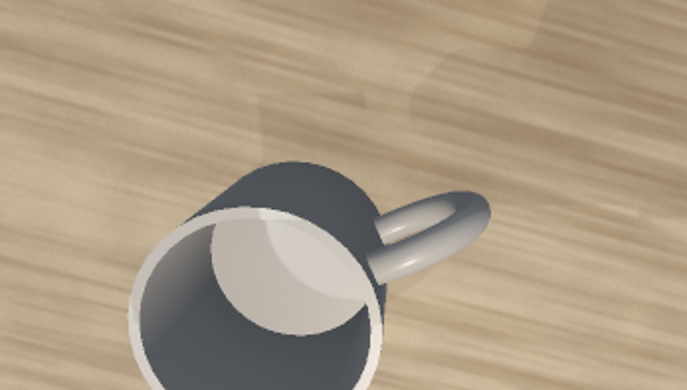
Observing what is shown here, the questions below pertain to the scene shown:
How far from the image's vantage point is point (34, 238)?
0.274m

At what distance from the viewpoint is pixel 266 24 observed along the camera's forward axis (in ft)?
0.824

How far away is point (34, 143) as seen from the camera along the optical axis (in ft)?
0.875

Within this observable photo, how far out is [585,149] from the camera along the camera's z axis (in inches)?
9.80

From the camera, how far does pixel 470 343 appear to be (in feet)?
0.875

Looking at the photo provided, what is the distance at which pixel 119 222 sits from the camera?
270 millimetres

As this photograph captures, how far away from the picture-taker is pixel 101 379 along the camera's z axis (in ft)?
0.929

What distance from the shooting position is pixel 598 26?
0.790ft

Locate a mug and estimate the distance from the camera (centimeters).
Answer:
(282, 297), 26.6 centimeters
